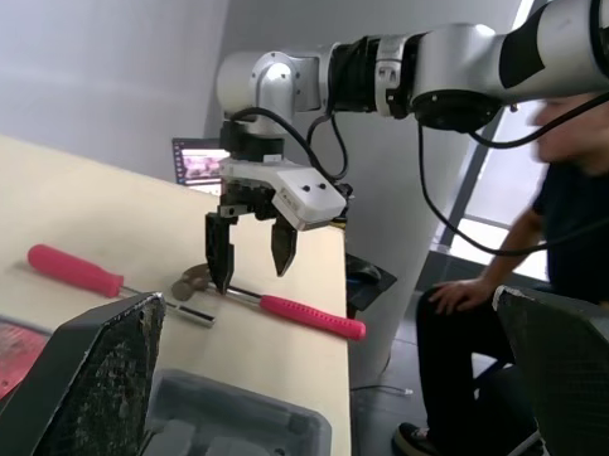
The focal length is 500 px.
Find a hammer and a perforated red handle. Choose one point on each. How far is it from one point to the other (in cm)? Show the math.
Hammer: at (193, 281), depth ~ 46.8 cm
Perforated red handle: at (348, 328), depth ~ 44.4 cm
Difference in the image plane ~ 14.8 cm
Depth difference = 46.8 - 44.4 = 2.4 cm
Total distance = sqrt(difference in the image plane**2 + depth difference**2) = sqrt(14.8**2 + 2.4**2) = 15.0 cm
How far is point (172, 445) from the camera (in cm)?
25.7
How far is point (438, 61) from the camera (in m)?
0.359
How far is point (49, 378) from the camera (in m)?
0.064
